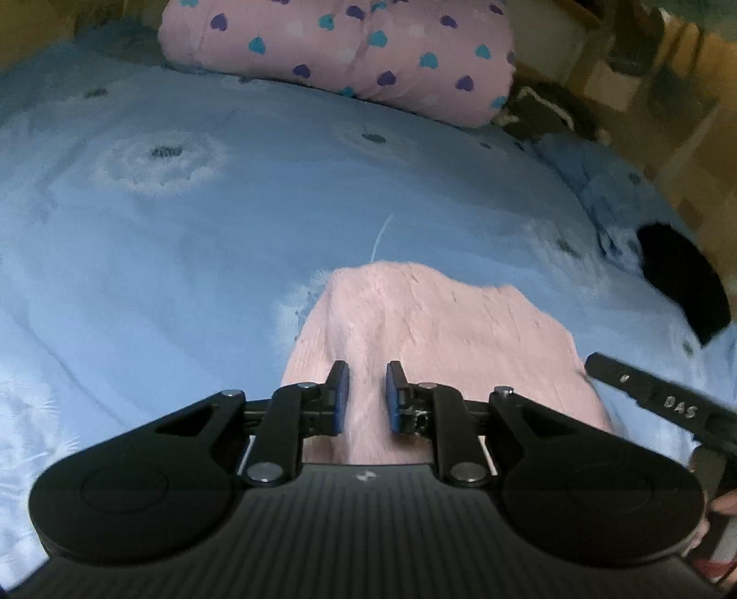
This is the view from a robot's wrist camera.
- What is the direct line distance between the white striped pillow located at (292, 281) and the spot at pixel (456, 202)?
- I can't find the white striped pillow in this picture.
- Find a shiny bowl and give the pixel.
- No shiny bowl in view, so I can't say.
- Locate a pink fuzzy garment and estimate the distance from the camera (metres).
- (429, 332), 0.213 m
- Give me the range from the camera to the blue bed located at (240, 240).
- Roughly 0.289 m
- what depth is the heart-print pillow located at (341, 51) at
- Roughly 0.604 m
